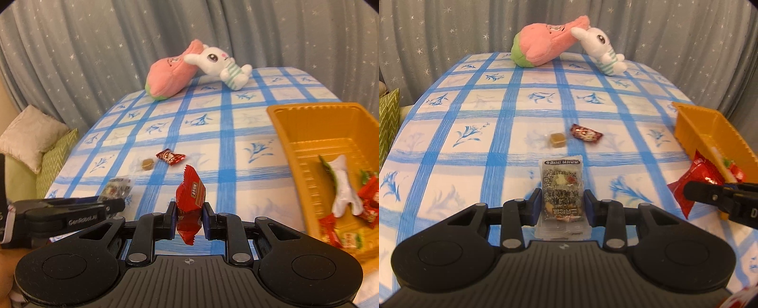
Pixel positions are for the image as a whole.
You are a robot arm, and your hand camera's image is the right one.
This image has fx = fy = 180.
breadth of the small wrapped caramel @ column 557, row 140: 2.6 cm.
